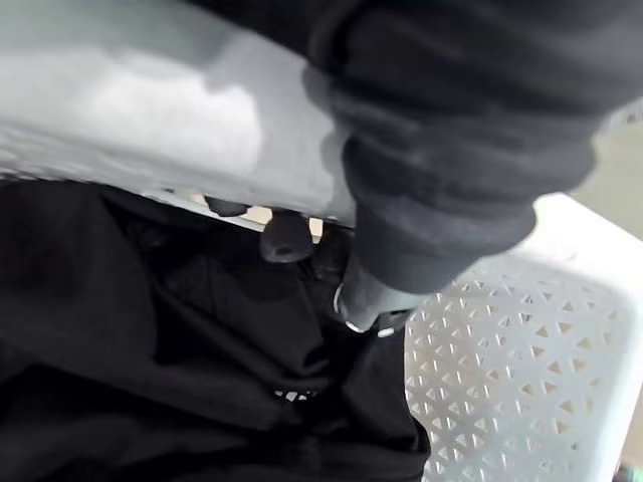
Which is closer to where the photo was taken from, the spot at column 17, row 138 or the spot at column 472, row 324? The spot at column 17, row 138 is the nearer one.
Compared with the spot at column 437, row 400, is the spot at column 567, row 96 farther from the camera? No
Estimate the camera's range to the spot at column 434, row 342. It's about 21.4 centimetres away.
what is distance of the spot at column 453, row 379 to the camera About 19.8 centimetres.
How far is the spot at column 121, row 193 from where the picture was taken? Somewhere near 12.9 centimetres.
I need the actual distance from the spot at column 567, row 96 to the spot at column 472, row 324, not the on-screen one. Close to 18.2 centimetres.
